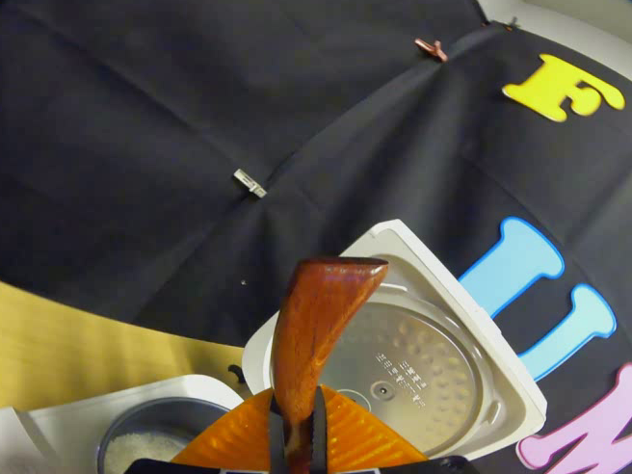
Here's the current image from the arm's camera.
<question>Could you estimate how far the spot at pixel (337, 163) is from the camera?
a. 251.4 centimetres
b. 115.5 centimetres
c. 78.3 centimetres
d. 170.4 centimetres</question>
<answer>c. 78.3 centimetres</answer>
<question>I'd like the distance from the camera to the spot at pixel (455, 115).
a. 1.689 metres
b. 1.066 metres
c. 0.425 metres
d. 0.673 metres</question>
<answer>d. 0.673 metres</answer>
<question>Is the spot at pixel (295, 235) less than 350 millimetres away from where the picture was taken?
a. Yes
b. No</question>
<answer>b. No</answer>
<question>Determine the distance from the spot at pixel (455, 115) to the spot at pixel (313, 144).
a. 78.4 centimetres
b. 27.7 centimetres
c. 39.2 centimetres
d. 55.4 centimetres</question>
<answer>c. 39.2 centimetres</answer>
